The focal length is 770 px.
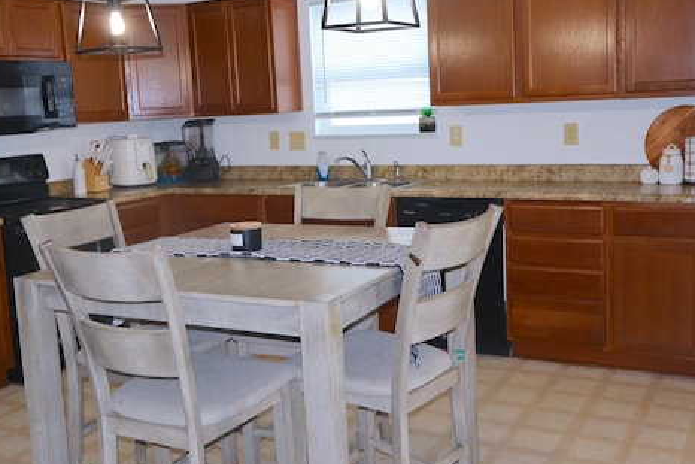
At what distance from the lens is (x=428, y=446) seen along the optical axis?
305cm

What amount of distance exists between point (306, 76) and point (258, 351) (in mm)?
2603

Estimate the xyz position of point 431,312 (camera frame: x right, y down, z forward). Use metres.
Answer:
(0.23, 0.22, 2.15)

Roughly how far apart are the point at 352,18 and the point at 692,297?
2393mm

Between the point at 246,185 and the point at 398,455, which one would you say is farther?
the point at 246,185

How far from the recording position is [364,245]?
2.65m

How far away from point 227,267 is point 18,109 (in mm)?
2315

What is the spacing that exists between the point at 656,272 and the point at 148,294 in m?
2.54

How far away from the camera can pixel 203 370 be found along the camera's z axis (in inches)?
90.5

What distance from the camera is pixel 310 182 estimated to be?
4.85 metres

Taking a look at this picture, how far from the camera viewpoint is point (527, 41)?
12.8 ft

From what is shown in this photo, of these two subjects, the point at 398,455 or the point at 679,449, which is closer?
the point at 398,455

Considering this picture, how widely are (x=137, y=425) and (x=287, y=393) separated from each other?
0.45 metres

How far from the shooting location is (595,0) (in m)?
3.74

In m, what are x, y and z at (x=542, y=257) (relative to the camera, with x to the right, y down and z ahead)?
(0.96, 0.12, 3.81)

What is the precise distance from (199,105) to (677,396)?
130 inches

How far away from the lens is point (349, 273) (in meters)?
2.25

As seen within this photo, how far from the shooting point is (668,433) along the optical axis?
3.07 meters

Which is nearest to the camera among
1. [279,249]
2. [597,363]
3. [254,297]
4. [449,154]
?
[254,297]

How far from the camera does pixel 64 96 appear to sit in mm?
4325

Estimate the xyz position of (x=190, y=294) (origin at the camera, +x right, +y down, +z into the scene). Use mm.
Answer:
(-421, 167, 2063)

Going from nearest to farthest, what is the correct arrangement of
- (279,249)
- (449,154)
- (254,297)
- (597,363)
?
1. (254,297)
2. (279,249)
3. (597,363)
4. (449,154)
